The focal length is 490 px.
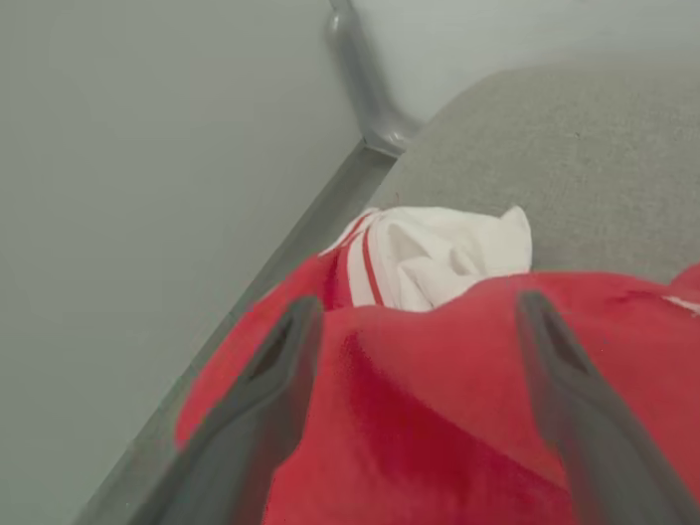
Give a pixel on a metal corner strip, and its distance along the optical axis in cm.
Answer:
[365,80], 64.5 cm

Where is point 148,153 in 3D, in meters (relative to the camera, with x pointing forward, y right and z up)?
(0.460, -0.171, 0.094)

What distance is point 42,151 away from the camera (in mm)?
396

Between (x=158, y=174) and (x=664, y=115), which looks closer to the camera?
(x=664, y=115)

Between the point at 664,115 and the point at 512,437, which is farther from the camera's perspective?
the point at 664,115

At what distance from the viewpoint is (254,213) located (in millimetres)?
579

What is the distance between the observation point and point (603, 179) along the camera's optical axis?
0.22 metres

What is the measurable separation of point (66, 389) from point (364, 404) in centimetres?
45.1

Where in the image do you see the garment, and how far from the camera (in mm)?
(425, 466), 114 mm

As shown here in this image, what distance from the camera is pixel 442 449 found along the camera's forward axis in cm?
11.4

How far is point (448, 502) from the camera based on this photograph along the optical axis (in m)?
0.11

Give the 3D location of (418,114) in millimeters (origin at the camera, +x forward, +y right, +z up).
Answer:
(687, 97, 209)

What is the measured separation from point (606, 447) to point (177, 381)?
0.57 meters

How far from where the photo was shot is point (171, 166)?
483 mm

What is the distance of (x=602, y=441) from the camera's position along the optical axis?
63 millimetres

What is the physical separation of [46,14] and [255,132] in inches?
8.29

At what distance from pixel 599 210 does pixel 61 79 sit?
0.38m

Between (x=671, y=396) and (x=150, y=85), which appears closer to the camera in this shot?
(x=671, y=396)

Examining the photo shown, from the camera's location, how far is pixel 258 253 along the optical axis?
0.60 metres
